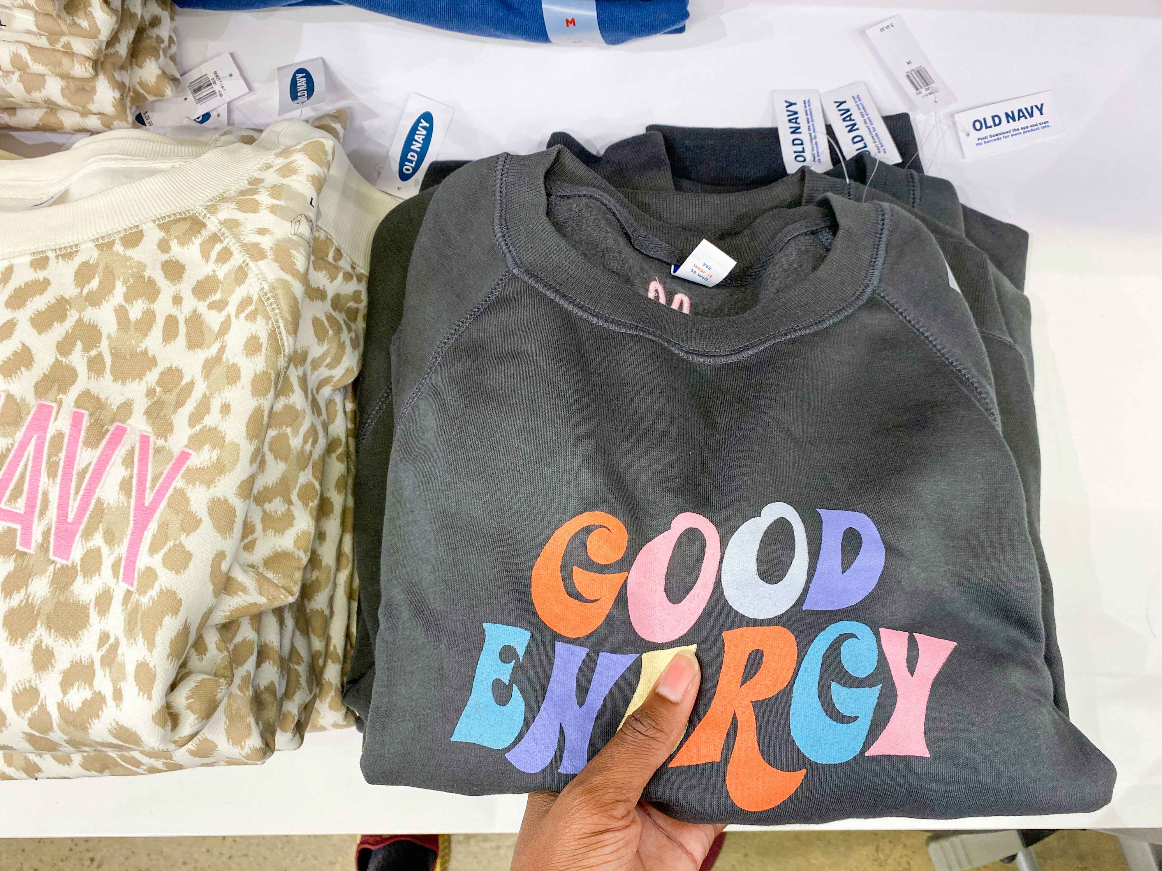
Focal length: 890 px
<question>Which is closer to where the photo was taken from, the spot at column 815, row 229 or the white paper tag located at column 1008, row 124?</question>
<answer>The spot at column 815, row 229</answer>
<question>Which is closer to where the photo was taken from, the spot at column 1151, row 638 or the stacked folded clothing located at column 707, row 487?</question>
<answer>The stacked folded clothing located at column 707, row 487</answer>
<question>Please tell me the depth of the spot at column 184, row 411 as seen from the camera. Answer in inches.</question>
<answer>16.0in</answer>
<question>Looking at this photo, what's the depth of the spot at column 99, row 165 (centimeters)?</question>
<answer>45.8cm</answer>
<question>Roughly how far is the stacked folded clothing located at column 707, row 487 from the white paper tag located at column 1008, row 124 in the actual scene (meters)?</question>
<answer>0.326m</answer>
